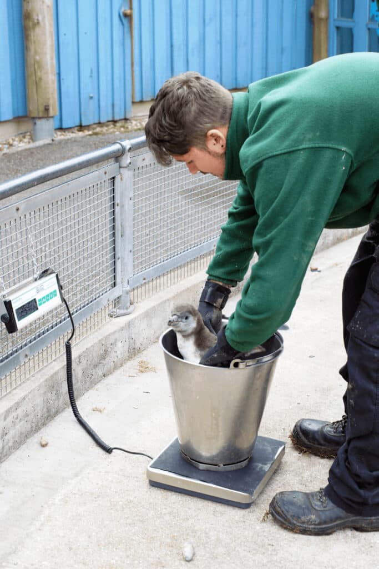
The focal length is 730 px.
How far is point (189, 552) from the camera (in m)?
2.71
